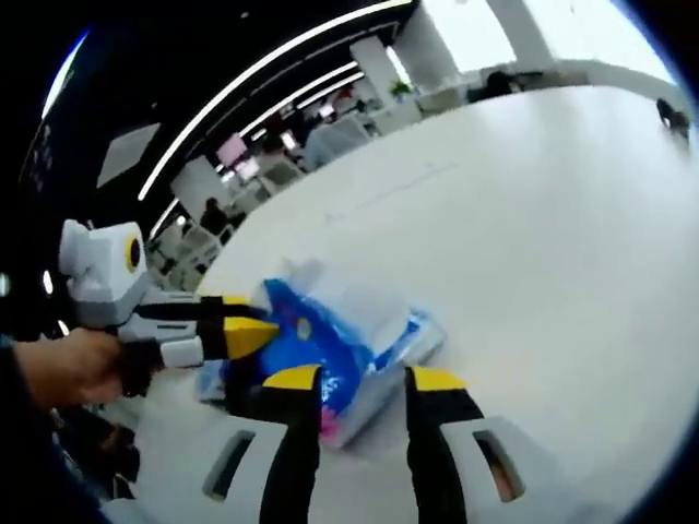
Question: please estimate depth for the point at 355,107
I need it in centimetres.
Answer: Approximately 469 centimetres.

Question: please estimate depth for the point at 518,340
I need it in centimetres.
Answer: Approximately 12 centimetres.

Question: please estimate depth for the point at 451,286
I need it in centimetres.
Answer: Approximately 18 centimetres.

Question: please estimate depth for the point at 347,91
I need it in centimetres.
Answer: Approximately 443 centimetres.

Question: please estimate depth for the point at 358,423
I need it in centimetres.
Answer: Approximately 11 centimetres.

